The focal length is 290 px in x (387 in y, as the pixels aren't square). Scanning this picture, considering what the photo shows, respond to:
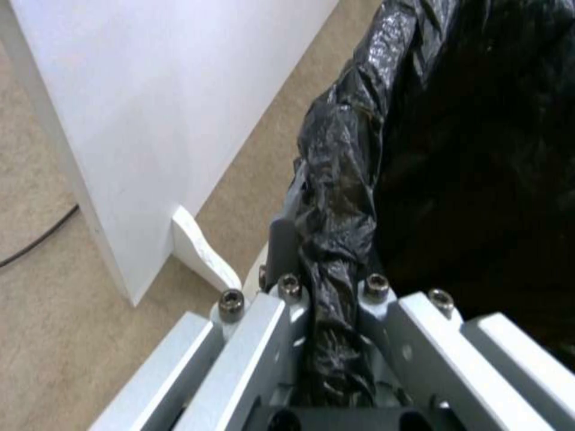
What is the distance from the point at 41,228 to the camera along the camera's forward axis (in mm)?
514

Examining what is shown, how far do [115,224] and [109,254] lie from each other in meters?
0.044

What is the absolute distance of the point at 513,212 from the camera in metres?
0.197

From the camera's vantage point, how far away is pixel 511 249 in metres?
0.204

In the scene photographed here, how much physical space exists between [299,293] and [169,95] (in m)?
0.292

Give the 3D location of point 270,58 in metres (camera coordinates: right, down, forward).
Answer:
(-0.036, -0.247, 0.619)

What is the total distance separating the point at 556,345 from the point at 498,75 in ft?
0.460

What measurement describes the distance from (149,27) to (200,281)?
0.365 meters

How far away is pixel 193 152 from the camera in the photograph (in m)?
0.452

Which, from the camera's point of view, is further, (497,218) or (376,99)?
(497,218)

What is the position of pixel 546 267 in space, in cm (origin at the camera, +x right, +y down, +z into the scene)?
(17.3, 2.7, 19.4)

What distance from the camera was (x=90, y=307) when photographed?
485mm

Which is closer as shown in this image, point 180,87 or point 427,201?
point 427,201

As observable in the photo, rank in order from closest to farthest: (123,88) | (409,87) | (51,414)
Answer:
(409,87) < (123,88) < (51,414)

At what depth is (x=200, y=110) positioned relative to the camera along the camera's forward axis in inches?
16.39

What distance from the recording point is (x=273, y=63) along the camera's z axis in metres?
0.651

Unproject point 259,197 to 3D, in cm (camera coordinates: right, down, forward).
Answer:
(-6.3, -2.8, 65.2)

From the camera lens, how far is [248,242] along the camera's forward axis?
60.4cm

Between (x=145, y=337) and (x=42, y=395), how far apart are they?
14.2 centimetres

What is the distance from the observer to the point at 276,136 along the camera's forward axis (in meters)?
0.733

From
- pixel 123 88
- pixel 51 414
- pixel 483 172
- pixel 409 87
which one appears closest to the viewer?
pixel 409 87

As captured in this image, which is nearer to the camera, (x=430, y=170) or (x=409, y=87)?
(x=409, y=87)

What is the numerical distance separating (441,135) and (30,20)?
0.254 m
